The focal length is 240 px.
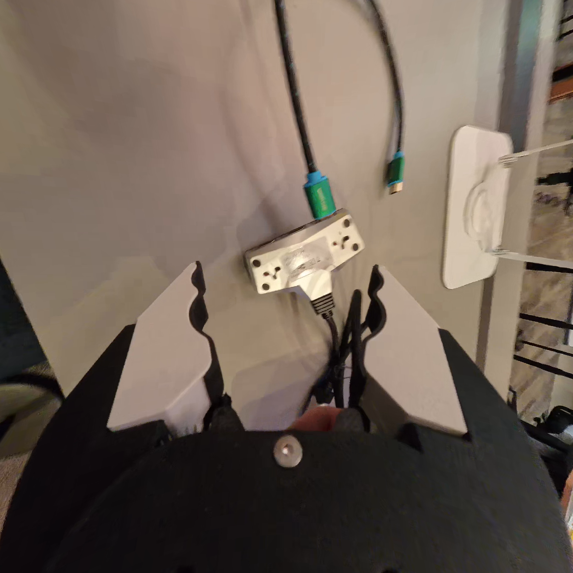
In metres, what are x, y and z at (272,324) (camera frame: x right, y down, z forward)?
(-0.014, 0.037, 0.230)

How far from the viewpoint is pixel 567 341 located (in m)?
3.44

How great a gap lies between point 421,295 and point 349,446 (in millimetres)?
345

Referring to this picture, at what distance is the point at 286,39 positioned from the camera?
159mm

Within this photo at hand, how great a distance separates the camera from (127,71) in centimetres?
14.8

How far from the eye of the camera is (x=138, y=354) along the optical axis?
7.5cm

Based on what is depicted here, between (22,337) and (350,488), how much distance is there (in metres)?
0.26

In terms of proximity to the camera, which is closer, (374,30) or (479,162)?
(374,30)

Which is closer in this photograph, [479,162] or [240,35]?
[240,35]

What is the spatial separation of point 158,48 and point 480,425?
9.64 inches

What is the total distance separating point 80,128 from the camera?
0.14m

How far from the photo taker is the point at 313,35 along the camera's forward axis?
20.2 centimetres

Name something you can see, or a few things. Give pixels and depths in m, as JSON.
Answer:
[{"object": "switch", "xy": [305, 258], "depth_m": 0.189}, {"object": "grey worktop", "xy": [123, 123], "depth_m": 0.151}]

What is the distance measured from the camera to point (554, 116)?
2067 millimetres

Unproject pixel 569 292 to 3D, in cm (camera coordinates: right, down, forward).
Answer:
(383.5, 7.9, 325.3)

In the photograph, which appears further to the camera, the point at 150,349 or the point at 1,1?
the point at 1,1

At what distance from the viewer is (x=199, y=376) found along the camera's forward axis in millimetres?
69

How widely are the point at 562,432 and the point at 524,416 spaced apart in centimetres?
167.5
